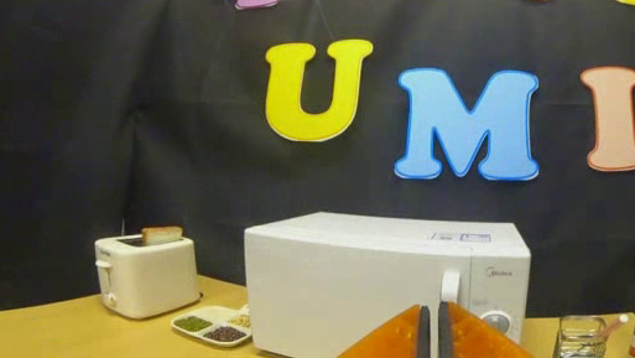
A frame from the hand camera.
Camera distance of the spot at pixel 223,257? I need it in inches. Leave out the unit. 44.1
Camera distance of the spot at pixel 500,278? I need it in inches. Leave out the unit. 17.3
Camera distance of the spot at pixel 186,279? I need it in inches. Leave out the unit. 32.8
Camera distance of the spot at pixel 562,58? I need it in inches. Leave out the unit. 31.9
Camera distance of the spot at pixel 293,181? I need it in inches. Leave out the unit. 41.7
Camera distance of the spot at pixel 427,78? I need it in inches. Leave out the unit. 37.2
